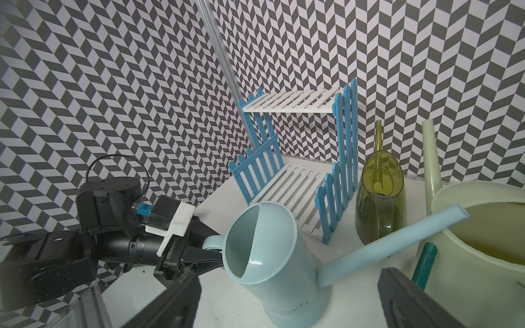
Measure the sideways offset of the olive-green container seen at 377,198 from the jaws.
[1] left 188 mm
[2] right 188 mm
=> 2
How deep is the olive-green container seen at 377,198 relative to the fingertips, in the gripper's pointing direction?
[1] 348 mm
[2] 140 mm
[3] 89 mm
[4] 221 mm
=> 4
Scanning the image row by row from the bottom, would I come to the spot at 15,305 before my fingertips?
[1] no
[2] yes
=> 2
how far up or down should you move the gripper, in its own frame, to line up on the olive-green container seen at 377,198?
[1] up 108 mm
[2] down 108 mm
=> 2
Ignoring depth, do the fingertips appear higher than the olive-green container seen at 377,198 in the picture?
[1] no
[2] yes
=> 1
